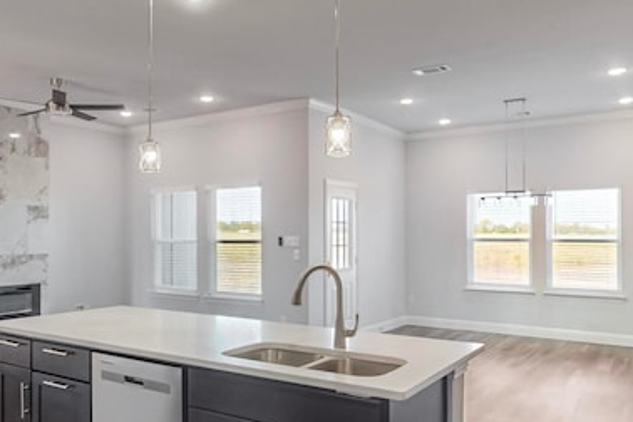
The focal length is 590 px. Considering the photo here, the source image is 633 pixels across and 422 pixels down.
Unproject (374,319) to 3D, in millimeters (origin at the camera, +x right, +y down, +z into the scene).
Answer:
(774, 1487, 8129)

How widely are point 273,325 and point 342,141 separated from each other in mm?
1080

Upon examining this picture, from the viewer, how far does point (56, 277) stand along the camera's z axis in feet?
23.7

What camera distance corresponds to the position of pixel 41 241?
6.85 meters

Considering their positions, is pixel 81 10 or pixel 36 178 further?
pixel 36 178

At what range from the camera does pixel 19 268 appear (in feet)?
21.5

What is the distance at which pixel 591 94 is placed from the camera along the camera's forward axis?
6.80m

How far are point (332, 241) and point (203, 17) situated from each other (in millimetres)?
3593

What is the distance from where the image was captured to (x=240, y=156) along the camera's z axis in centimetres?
726

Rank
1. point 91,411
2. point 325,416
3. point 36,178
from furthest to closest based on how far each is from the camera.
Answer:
point 36,178 > point 91,411 > point 325,416

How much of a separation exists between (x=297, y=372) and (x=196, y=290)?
5.67m

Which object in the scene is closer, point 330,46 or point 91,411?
point 91,411

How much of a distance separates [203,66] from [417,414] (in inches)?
157

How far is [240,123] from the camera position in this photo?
23.9ft

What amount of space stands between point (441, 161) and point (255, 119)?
10.2ft

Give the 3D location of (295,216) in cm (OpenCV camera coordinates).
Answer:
(-25, 7, 677)

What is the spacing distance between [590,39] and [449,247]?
433 centimetres

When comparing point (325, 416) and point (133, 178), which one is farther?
point (133, 178)

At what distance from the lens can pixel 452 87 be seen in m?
6.34

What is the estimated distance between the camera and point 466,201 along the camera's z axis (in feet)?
28.4

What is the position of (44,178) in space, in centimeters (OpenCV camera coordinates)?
(-334, -40, 696)

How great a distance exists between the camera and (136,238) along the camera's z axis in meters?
8.18

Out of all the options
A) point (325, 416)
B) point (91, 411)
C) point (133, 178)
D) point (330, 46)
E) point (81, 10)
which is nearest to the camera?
point (325, 416)
